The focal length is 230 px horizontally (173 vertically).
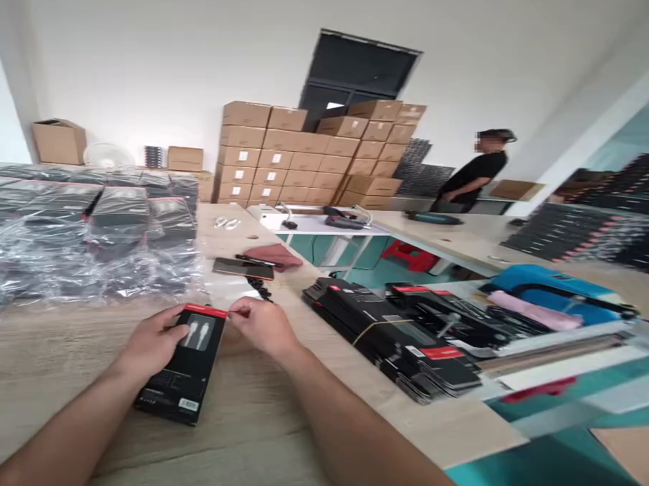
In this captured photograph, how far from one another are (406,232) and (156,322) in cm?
141.4

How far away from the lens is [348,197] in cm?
287.0

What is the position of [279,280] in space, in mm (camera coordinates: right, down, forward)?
(-107, 130, 618)

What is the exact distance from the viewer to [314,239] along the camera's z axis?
65.85 inches

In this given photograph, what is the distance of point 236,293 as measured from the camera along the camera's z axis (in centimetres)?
50.4

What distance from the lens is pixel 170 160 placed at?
183.9cm

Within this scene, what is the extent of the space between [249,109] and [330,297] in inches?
87.08

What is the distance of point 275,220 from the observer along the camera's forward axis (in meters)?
1.076

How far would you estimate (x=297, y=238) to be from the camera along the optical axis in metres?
1.661

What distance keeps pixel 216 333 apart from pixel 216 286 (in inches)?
7.42

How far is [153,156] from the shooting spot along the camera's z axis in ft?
5.767

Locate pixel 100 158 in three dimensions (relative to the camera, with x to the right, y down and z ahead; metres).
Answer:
(-1.242, -0.684, 0.948)

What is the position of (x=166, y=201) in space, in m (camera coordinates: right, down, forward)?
(-0.288, -0.109, 0.374)

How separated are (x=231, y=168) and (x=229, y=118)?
0.570 m

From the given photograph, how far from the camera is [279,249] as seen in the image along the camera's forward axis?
783 mm

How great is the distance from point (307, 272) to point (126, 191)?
0.552 metres

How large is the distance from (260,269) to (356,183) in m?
2.525

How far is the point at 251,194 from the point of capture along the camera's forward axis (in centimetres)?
238.2
